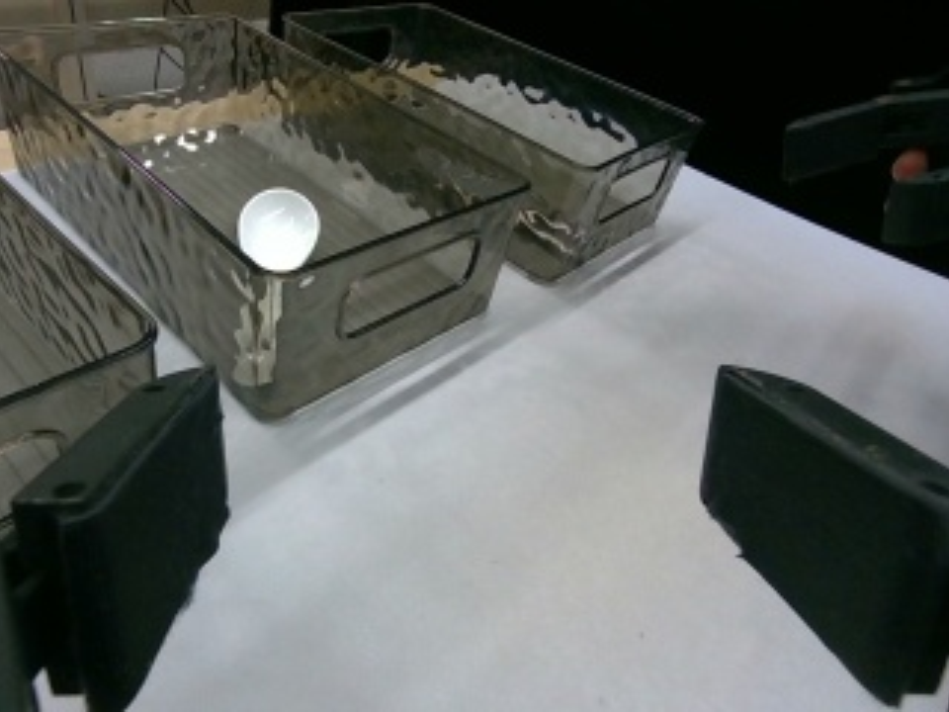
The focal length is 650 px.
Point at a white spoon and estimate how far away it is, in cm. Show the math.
Position in the image: (280, 226)
Endpoints: (238, 229), (318, 229)
Span in pixels = 318 - 238 = 80 px
Physical span: about 4.2 cm
Distance from the camera = focal length * physical span / span in pixels = 650 * 4.2 / 80 = 34.1 cm
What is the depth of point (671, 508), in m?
0.272
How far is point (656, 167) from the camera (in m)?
0.408
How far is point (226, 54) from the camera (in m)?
0.432
